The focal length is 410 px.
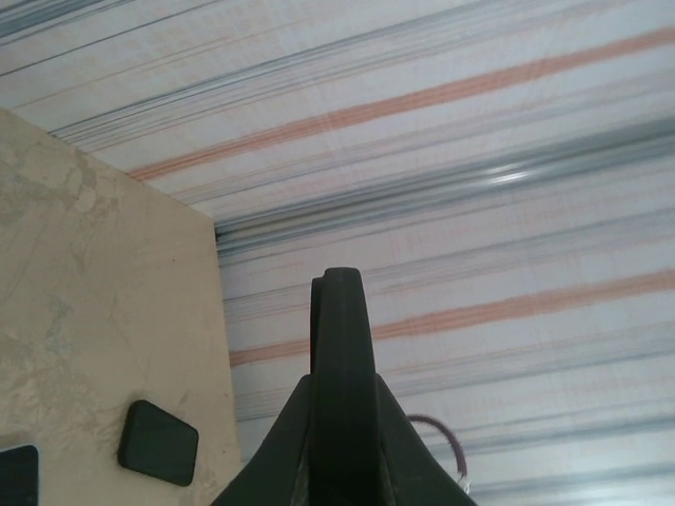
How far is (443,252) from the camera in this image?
2.596ft

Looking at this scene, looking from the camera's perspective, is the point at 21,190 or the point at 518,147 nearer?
the point at 21,190

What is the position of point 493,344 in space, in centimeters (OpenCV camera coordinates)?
(29.1, 17.1, 74.7)

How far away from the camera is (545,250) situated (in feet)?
2.49

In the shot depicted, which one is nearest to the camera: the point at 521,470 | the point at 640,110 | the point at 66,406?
the point at 66,406

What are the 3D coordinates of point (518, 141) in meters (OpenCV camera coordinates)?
(0.315, -0.185, 0.695)

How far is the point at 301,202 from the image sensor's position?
2.654 feet

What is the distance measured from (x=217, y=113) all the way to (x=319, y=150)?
17.5 centimetres

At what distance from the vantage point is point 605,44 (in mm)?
473

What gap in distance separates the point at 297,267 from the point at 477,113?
0.44 m

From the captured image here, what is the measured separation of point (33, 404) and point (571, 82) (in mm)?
709

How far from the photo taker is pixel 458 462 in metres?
0.72

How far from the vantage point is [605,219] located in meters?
0.75

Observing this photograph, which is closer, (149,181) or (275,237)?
(149,181)

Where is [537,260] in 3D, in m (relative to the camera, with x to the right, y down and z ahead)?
(0.378, 0.020, 0.758)

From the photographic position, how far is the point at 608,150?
2.451ft

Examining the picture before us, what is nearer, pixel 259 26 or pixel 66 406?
pixel 259 26

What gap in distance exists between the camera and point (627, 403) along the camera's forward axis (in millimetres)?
692

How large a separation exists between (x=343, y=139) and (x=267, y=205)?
10.02 inches

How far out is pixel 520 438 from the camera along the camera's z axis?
71.2 centimetres

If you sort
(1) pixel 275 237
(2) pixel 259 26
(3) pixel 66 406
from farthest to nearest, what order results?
1. (1) pixel 275 237
2. (3) pixel 66 406
3. (2) pixel 259 26

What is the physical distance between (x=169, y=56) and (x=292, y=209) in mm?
462

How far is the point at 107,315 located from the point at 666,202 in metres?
0.92
